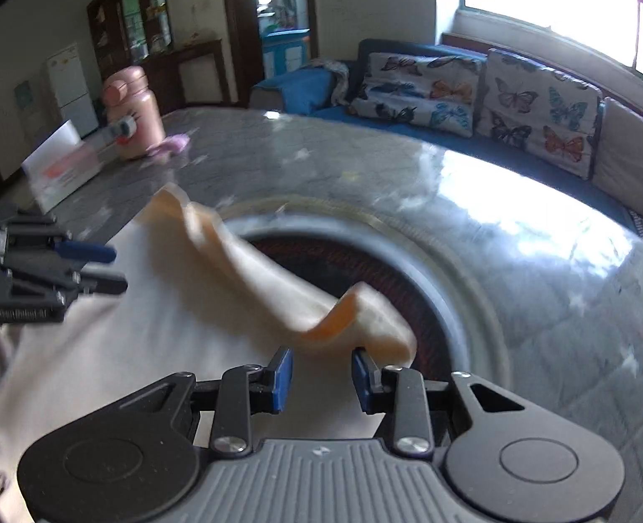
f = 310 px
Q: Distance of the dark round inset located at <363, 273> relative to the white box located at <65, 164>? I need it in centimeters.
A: 47.5
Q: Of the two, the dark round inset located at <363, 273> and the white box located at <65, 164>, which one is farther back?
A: white box
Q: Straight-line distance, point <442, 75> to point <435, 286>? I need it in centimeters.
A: 146.3
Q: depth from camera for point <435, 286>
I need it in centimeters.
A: 20.9
